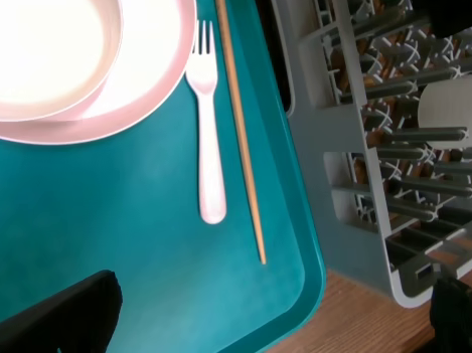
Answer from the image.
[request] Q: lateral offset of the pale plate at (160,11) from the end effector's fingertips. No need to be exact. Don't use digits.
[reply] Left nine centimetres.
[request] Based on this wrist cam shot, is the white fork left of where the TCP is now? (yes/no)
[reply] Yes.
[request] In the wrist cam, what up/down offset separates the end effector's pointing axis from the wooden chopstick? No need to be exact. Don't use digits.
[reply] Up four centimetres.
